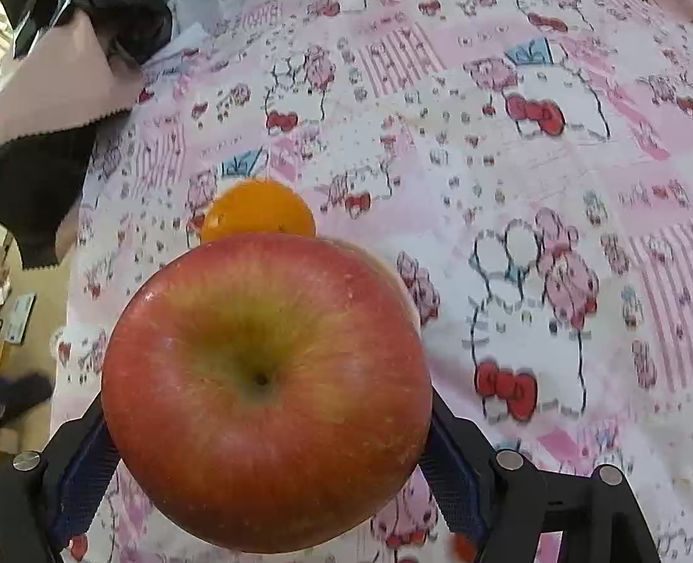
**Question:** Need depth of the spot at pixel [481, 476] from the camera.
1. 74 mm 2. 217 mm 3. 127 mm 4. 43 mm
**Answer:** 1

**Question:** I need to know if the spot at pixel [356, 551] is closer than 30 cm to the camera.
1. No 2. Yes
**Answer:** 2

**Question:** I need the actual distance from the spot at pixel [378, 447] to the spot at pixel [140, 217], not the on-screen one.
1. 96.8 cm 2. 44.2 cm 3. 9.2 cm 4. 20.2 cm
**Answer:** 2

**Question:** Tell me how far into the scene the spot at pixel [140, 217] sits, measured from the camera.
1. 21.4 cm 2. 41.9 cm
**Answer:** 2

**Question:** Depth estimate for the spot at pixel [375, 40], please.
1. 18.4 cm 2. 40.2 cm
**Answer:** 2

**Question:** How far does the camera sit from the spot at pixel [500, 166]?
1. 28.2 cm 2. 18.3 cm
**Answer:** 1

